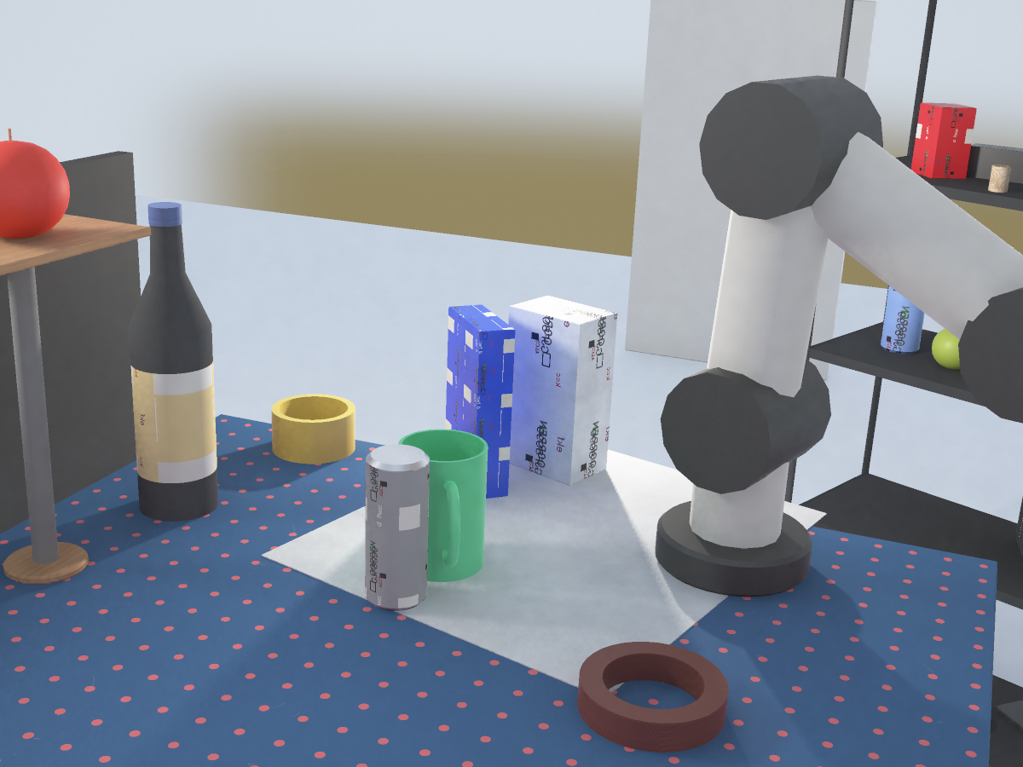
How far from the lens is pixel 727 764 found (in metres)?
0.88

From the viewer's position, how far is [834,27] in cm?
384.7

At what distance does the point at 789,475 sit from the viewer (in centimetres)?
230.9

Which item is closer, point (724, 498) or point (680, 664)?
point (680, 664)

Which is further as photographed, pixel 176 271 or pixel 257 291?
pixel 257 291

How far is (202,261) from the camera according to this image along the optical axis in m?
5.38

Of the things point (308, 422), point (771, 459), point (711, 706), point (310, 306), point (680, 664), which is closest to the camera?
point (711, 706)

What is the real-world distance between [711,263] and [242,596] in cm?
330.6

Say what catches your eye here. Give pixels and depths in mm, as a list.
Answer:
- bottle (172, 383): 1164 mm

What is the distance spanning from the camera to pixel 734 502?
1.11m

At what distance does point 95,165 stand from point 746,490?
79.9 centimetres

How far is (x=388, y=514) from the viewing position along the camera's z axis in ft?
3.37

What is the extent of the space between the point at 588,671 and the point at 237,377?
3.16 m

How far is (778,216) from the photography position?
1010 mm

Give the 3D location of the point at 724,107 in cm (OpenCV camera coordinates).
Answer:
(17.1, -22.2, 100.6)

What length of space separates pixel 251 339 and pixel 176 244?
127.91 inches

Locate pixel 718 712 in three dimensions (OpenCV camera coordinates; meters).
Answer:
(0.149, 0.237, 0.900)

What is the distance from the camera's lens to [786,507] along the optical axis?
1298mm
